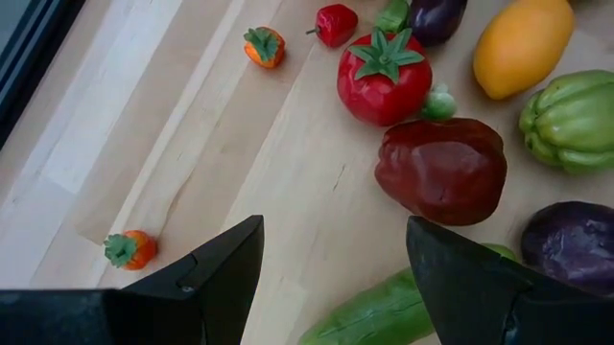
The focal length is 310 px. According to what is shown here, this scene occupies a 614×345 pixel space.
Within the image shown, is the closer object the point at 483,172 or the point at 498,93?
the point at 483,172

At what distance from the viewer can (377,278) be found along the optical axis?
0.254m

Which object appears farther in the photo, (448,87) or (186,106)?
(186,106)

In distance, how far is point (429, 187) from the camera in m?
0.195

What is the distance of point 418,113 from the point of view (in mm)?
257

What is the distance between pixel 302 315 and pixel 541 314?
0.742ft

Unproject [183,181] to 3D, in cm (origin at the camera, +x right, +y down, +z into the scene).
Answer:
(-11.6, 0.5, 28.4)

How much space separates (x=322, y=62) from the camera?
0.282 meters

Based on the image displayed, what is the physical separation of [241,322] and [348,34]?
0.836ft

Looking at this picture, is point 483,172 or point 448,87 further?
point 448,87

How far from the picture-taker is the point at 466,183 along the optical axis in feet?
0.611

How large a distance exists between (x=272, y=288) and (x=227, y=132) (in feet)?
0.473

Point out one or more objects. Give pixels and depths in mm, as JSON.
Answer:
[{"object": "dark red apple", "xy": [441, 172], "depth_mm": 190}]

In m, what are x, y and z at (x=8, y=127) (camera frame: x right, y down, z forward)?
(-0.305, -0.049, 0.310)

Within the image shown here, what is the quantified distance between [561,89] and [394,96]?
0.113m

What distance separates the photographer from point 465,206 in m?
0.192

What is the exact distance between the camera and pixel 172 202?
0.929ft

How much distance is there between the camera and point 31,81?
31.1 centimetres
